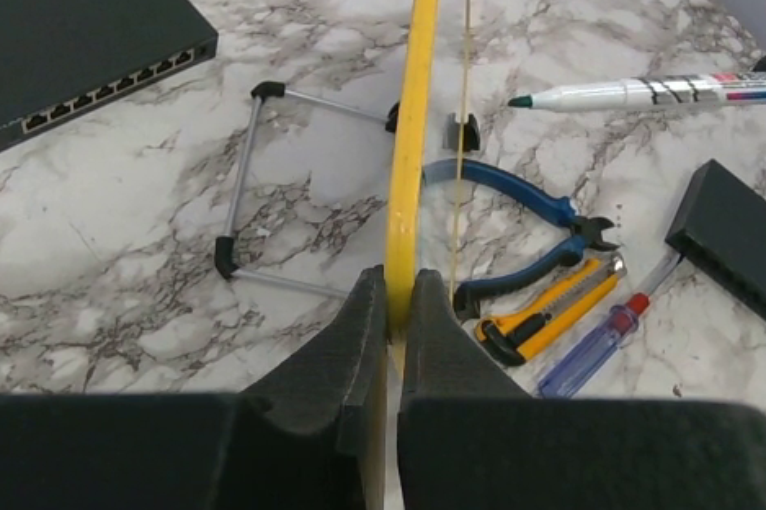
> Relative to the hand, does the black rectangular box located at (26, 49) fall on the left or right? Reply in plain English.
To grasp the black rectangular box located at (26, 49), the jaws have to slide left.
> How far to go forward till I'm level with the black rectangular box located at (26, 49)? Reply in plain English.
Ignoring sideways offset, the black rectangular box located at (26, 49) is ahead of the fingertips along the approach axis by 0.241 metres.
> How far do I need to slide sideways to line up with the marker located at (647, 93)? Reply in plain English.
The lateral offset of the marker located at (647, 93) from the gripper fingertips is 0.069 metres right.
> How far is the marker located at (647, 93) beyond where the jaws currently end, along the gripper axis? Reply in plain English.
Looking down the gripper's axis, the fingertips are behind the marker located at (647, 93) by 0.062 metres.
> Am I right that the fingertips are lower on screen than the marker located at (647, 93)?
Yes.
